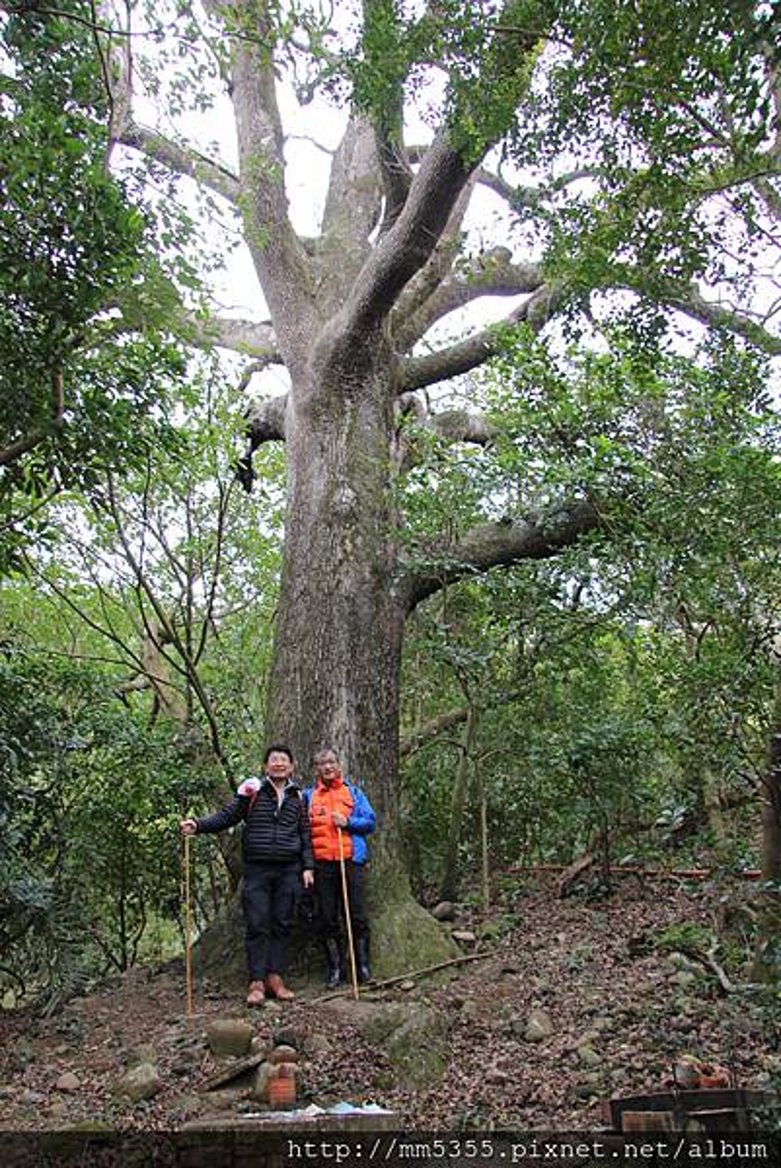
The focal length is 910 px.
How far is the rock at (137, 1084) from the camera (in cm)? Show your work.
Edge pixels: (119, 1083), (162, 1083)
Physical size ≈ 18.8 cm
Size in the image = 162 − 119 = 43 px
Depth = focal length × physical size ÷ size in the image = 910 × 18.8 ÷ 43 = 397.9 cm
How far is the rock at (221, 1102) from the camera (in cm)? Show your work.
Edge pixels: (207, 1101), (238, 1101)
Physical size ≈ 12.8 cm
Size in the image = 238 − 207 = 31 px
Depth = focal length × physical size ÷ size in the image = 910 × 12.8 ÷ 31 = 375.7 cm
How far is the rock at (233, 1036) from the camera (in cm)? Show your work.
Edge pixels: (205, 1033), (255, 1033)
Physical size ≈ 23.2 cm
Size in the image = 255 − 205 = 50 px
Depth = focal length × physical size ÷ size in the image = 910 × 23.2 ÷ 50 = 422.2 cm
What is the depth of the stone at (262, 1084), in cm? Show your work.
Edge pixels: (268, 1062), (257, 1101)
Physical size ≈ 16.8 cm
Size in the image = √((268 − 257)² + (1101 − 1062)²) = 41 px
Depth = focal length × physical size ÷ size in the image = 910 × 16.8 ÷ 41 = 372.9 cm
